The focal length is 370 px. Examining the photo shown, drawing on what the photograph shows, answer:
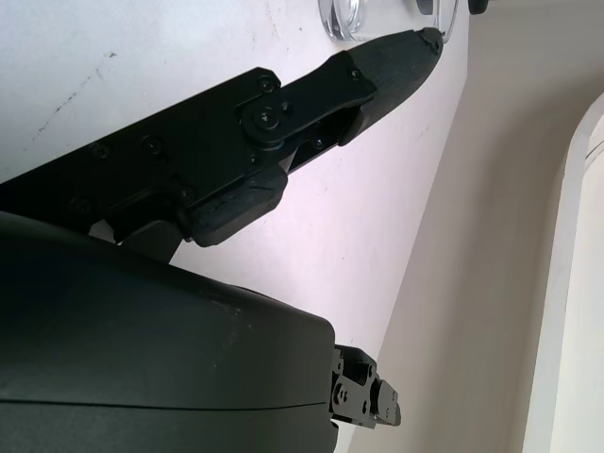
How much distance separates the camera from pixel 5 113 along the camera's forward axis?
0.371 ft
